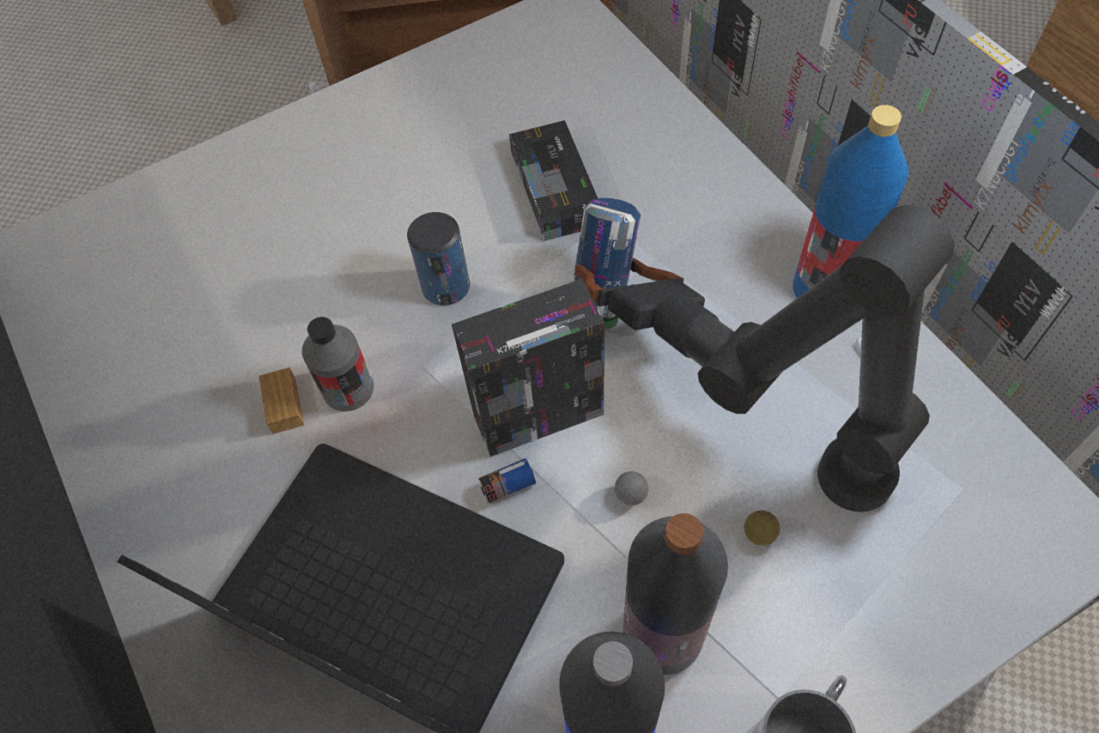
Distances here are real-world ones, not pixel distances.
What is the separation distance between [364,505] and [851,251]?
2.131ft

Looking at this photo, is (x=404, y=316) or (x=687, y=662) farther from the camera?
(x=404, y=316)

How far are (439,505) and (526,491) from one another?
0.10 meters

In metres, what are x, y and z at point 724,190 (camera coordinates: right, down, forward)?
(0.249, -0.252, 1.361)

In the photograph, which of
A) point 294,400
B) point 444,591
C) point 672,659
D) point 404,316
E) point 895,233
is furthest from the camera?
point 404,316

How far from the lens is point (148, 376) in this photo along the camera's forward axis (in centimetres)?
124.5

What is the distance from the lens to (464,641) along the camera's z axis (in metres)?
1.04

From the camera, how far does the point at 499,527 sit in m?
1.10

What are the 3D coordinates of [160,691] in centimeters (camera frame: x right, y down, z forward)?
(-42.3, 35.3, 103.7)

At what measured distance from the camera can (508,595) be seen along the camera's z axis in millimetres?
1062

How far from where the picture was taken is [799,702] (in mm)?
959

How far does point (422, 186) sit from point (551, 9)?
16.60 inches

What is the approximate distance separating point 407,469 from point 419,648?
221 millimetres

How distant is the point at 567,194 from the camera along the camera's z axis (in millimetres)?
1319

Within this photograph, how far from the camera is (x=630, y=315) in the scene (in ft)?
3.52

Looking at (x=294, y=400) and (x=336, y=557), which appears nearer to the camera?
(x=336, y=557)

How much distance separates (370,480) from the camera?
114.1 centimetres
